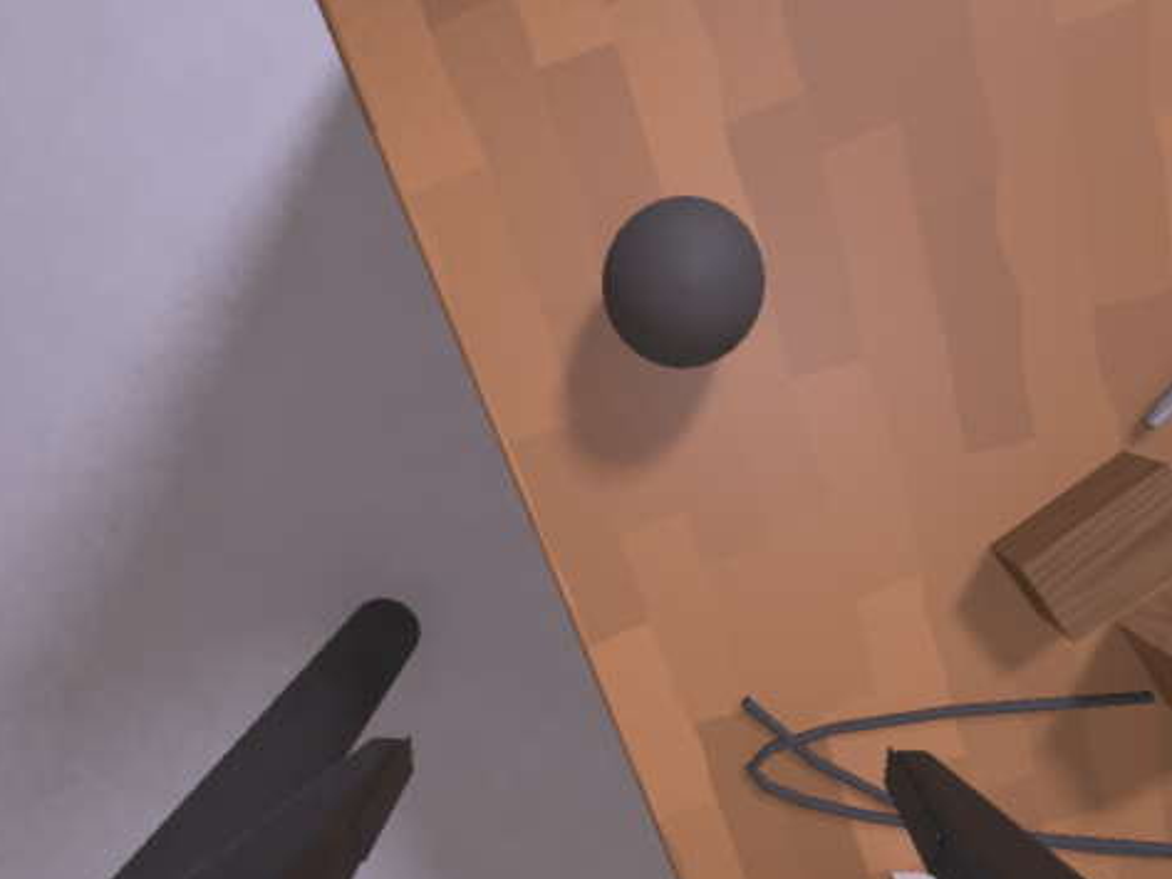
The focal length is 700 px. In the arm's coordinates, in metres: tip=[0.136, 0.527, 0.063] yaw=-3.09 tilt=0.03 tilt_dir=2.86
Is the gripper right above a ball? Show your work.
Ball: at (682, 281)
Spot straight below the gripper: (640, 556)
Error right in the image ≈ 0.008 m
Error up in the image ≈ 0.084 m
Image right, in the arm's axes = (cos(yaw), sin(yaw)) = (cos(-3.09), sin(-3.09)) = (-0.999, -0.052)
Image up, in the arm's axes = (-sin(yaw), cos(yaw)) = (0.052, -0.999)
Move = error right · image right + error up · image up = 0.008 · (-0.999, -0.052) + 0.084 · (0.052, -0.999) = (-0.004, -0.084) m
Target = tip + move = (0.136, 0.527) + (-0.004, -0.084) = (0.132, 0.443) m
Distance to move = √((-0.004)² + (-0.084)²) = 0.084 m
Lined up (within 0.02 m)? 0.084 ≥ 0.02, so no
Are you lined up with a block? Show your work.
Block: at (1106, 543)
Spot straight below the gripper: (640, 556)
Error right in the image ≈ 0.139 m
Error up in the image ≈ 0.012 m
Image right, in the arm's axes = (cos(yaw), sin(yaw)) = (cos(-3.09), sin(-3.09)) = (-0.999, -0.052)
Image up, in the arm's axes = (-sin(yaw), cos(yaw)) = (0.052, -0.999)
Move = error right · image right + error up · image up = 0.139 · (-0.999, -0.052) + 0.012 · (0.052, -0.999) = (-0.138, -0.019) m
Target = tip + move = (0.136, 0.527) + (-0.138, -0.019) = (-0.002, 0.508) m
Distance to move = √((-0.138)² + (-0.019)²) = 0.139 m
Lined up (within 0.02 m)? 0.139 ≥ 0.02, so no
